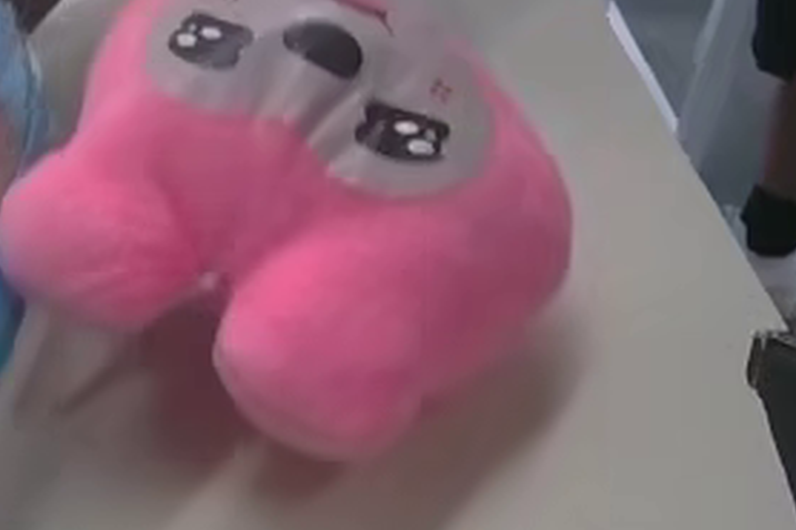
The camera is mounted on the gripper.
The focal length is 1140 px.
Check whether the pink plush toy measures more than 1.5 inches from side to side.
yes
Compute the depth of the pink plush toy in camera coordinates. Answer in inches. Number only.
7.2
